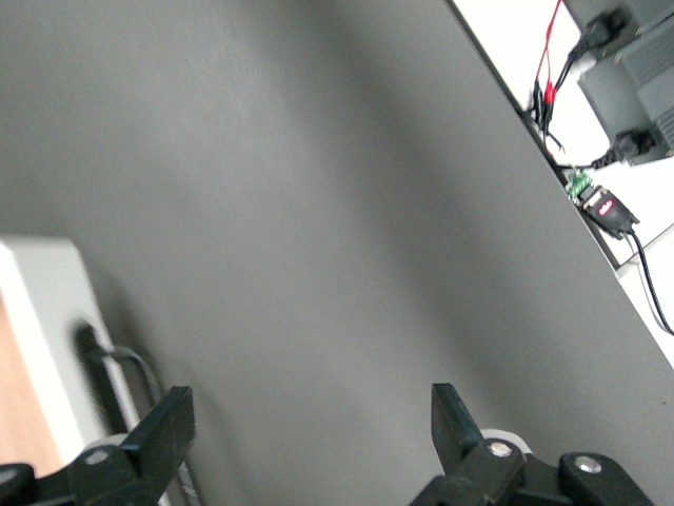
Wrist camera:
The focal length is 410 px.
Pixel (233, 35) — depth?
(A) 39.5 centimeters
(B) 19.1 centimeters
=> A
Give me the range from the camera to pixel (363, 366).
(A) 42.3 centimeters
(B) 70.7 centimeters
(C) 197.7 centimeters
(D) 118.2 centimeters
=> A
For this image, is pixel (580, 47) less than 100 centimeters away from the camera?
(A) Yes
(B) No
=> A
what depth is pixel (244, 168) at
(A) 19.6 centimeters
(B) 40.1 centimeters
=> B
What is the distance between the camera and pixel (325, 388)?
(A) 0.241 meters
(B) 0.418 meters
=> B
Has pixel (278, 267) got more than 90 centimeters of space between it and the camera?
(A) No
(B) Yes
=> A
